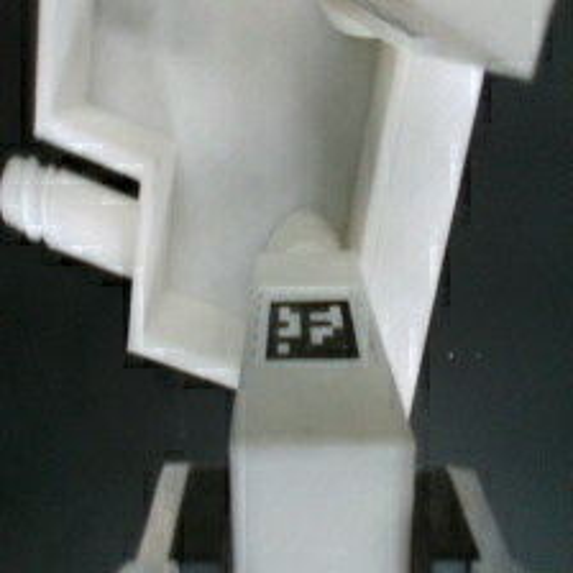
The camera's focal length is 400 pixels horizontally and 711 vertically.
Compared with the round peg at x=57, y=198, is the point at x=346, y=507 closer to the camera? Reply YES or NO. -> YES
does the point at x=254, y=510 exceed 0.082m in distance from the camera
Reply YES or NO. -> NO
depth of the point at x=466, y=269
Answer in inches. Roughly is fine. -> roughly 6in
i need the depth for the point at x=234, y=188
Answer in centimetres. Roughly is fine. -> roughly 15cm
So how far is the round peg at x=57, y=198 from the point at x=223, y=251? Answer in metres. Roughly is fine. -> roughly 0.06m
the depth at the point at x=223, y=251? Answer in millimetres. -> roughly 151mm
